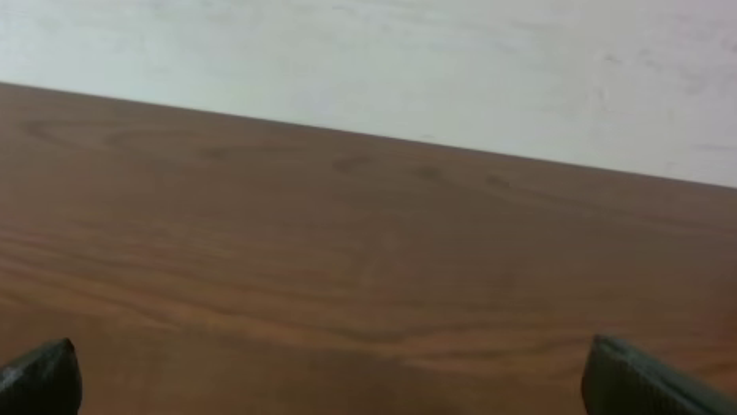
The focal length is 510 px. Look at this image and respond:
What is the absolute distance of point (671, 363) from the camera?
0.369 m

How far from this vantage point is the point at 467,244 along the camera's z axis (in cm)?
45.0

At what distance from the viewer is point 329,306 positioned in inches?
14.04

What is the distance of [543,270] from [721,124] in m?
0.334

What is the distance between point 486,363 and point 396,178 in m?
0.240

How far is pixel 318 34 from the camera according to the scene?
0.548 m

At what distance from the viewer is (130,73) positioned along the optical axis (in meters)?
0.578

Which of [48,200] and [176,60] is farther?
[176,60]

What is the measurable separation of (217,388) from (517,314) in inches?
8.59

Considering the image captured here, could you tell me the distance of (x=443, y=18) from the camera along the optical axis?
54.0 cm

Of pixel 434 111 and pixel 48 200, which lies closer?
pixel 48 200

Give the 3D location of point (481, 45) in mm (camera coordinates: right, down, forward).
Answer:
(120, -174, 555)

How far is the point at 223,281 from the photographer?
0.359m

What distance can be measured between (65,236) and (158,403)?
17.2 centimetres

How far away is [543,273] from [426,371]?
0.162 m

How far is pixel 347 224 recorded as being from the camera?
447mm

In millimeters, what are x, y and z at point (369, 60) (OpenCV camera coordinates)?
(0, -162, 564)

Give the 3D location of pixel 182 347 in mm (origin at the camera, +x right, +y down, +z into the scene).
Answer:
(-112, 84, 303)

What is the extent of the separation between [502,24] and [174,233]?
391 mm

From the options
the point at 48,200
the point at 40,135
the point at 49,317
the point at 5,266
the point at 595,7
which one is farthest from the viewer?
the point at 595,7

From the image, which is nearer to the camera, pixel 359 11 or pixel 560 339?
pixel 560 339

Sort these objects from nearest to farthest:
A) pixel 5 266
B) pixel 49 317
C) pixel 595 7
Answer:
pixel 49 317 < pixel 5 266 < pixel 595 7

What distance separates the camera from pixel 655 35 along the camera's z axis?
549 mm
